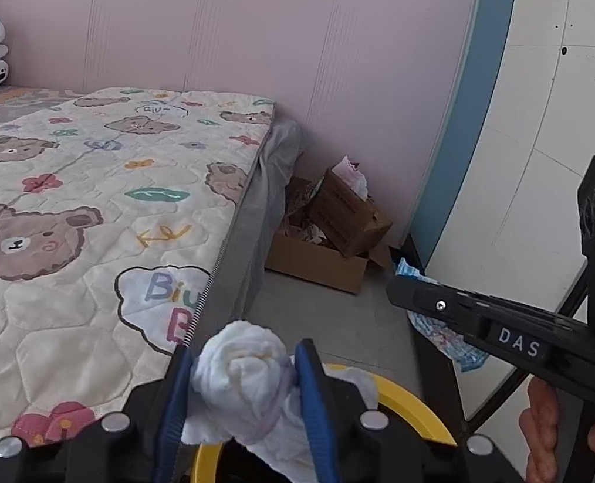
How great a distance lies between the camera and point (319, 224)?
1.556 meters

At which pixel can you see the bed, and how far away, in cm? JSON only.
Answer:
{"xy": [19, 242], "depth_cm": 37.0}

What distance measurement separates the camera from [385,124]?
61.27 inches

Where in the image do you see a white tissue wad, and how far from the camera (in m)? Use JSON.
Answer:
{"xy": [242, 365], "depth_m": 0.096}

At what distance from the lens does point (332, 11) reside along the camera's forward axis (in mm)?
1347

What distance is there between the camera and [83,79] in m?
1.552

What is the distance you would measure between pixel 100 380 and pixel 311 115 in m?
1.515

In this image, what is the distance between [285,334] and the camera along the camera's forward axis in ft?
3.890

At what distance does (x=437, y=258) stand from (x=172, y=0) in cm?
163.7

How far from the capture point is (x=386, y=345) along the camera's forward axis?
1.279 m

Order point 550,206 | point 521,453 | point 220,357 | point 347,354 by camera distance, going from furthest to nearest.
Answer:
point 347,354 → point 550,206 → point 521,453 → point 220,357

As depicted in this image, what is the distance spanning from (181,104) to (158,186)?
0.913 metres

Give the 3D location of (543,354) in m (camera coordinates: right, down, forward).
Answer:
(0.107, 0.044, 0.122)

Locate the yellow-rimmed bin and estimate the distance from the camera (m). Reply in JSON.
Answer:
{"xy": [409, 409], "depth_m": 0.358}

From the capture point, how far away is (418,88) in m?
1.460

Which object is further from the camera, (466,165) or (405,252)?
(405,252)

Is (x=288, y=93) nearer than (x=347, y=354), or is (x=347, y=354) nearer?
(x=347, y=354)

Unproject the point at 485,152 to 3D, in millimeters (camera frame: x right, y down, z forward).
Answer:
(650, -309, 1091)

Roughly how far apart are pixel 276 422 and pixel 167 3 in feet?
6.019

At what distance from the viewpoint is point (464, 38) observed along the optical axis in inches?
51.89
